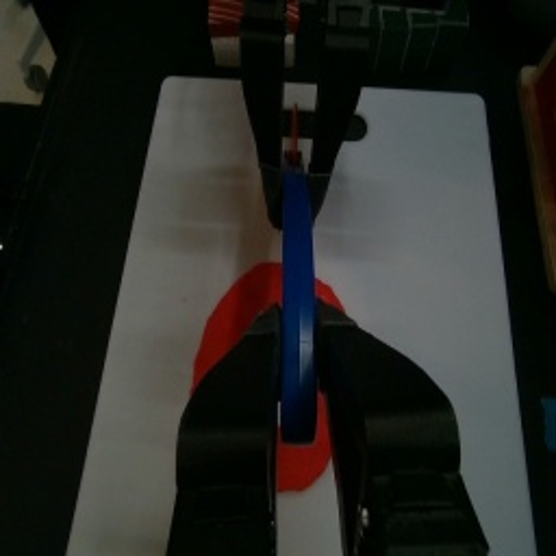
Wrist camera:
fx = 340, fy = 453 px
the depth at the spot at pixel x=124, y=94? 0.318 metres
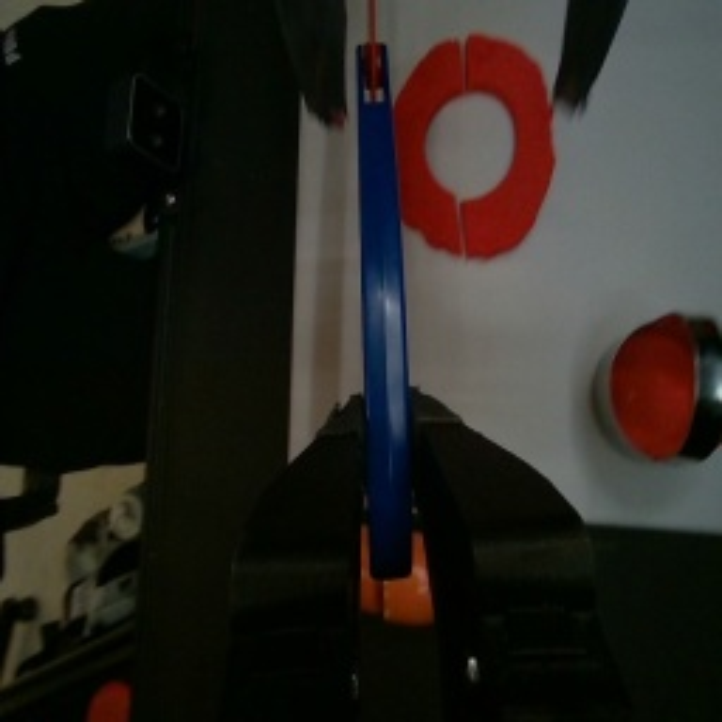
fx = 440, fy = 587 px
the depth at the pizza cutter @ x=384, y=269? 0.123 metres
